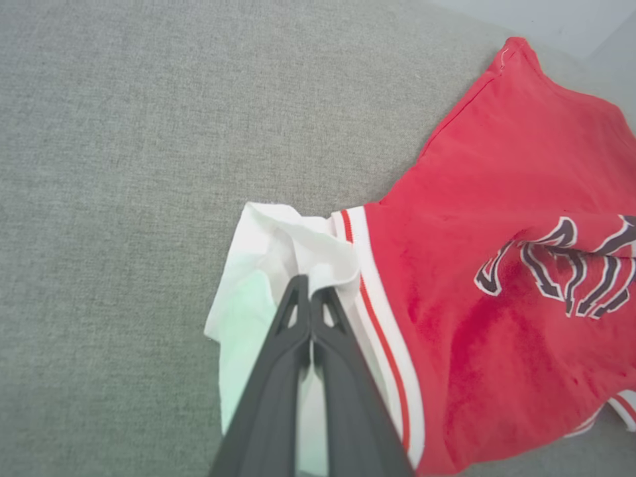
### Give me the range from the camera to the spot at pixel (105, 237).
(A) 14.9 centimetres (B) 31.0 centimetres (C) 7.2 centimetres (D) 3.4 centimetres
A

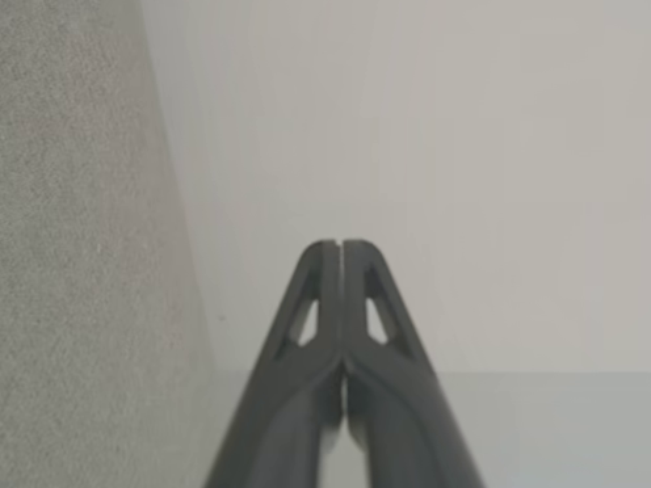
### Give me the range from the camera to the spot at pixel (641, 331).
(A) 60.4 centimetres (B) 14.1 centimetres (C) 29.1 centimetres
A

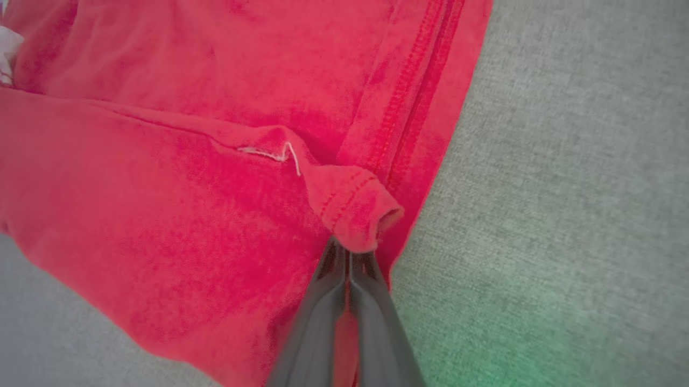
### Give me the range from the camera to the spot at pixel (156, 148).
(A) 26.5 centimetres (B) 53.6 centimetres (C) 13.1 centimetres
C

